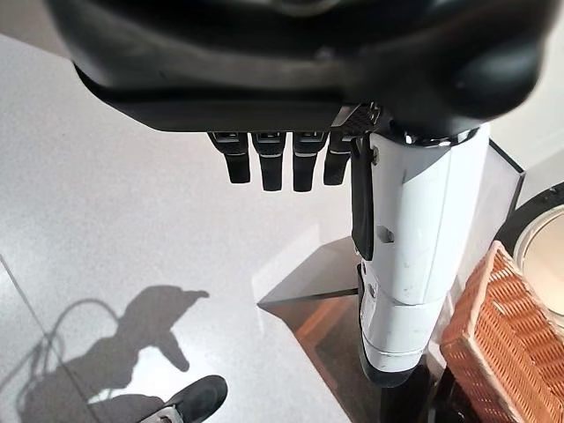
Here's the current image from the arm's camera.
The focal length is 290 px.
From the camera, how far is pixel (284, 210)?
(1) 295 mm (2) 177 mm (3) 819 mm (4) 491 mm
3
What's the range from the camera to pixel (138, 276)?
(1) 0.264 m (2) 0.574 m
2
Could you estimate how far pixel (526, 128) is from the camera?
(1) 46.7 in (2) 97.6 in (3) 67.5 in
3
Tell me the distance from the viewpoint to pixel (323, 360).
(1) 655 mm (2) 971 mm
1
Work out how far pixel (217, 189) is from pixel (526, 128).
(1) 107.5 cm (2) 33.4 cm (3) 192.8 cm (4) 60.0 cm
3
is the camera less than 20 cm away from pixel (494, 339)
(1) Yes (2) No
2
